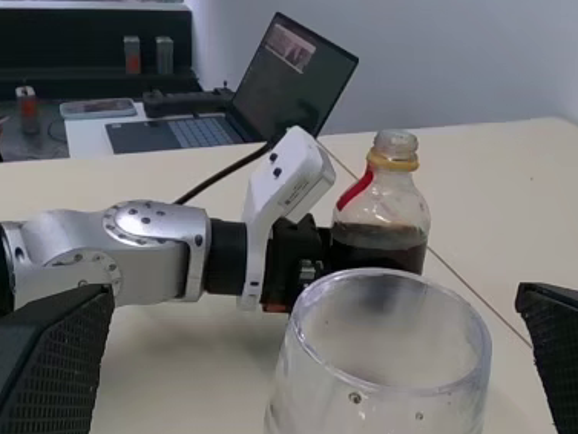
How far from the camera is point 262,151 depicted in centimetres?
54.3

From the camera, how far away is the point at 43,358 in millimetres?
71

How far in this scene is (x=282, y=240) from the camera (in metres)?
0.367

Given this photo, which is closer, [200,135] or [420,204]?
[420,204]

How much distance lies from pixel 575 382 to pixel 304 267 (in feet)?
0.941

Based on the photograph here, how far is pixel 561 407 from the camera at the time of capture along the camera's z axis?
9.2cm

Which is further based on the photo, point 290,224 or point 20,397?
point 290,224

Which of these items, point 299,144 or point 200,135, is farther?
point 200,135

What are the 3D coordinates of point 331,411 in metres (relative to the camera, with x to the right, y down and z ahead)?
(0.012, 0.054, 0.167)

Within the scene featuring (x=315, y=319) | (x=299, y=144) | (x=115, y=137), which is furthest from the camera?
(x=115, y=137)

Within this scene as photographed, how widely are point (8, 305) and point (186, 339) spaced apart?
0.127m

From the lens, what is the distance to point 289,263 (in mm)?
371

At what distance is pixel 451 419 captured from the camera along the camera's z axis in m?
0.163

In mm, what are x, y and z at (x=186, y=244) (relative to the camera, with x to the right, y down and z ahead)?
(-62, 17, 361)

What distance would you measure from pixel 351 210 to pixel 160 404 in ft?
0.545

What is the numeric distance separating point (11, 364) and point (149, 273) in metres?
0.296

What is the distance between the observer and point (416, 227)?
0.384 metres

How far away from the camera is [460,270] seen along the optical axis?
51.9cm

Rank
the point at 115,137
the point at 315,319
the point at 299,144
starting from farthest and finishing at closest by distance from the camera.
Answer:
the point at 115,137 > the point at 299,144 > the point at 315,319

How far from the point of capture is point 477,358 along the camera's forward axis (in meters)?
0.175

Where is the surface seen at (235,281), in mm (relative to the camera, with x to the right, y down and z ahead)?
(-33, 40, 374)

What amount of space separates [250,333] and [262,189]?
111mm

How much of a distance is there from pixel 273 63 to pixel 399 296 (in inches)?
35.14
